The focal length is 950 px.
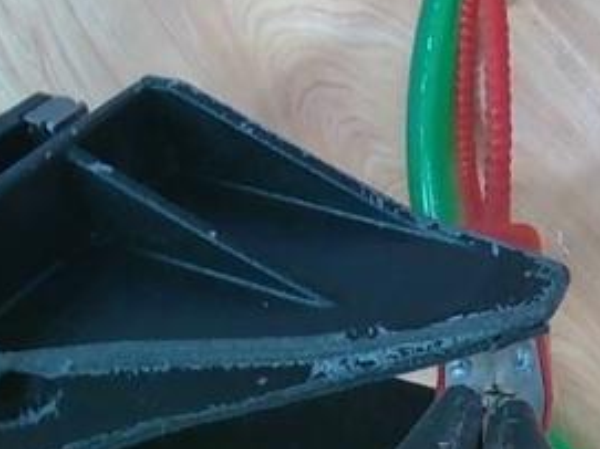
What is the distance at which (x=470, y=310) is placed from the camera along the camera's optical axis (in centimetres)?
14.5

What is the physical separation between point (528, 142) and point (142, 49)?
0.148 meters

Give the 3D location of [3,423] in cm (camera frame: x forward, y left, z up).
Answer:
(13.1, 3.7, -2.6)

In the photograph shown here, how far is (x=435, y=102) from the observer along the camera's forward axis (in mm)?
268

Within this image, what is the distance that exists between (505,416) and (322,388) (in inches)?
1.15

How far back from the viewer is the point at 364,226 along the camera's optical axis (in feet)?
0.534

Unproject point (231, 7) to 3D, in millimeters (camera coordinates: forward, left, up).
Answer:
(322, 20, 69)

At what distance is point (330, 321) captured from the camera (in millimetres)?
146

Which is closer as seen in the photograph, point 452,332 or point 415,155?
point 452,332

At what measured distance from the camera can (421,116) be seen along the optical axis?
27.0 centimetres

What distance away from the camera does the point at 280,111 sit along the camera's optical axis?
0.310m

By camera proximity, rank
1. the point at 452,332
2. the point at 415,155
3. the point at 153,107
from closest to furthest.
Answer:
the point at 452,332 → the point at 153,107 → the point at 415,155

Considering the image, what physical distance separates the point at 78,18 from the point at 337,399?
22.5 centimetres

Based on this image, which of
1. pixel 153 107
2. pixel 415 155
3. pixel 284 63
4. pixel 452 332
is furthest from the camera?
pixel 284 63

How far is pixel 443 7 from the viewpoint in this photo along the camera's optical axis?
26.7 centimetres

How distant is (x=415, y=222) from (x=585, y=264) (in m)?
0.103

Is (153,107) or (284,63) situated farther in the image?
(284,63)

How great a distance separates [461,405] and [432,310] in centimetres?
1.7

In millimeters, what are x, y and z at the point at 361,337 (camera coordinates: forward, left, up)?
(141, -9, -17)

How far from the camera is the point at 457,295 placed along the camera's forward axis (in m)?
0.148

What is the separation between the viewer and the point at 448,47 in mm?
268

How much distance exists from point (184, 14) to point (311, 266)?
19.7 centimetres
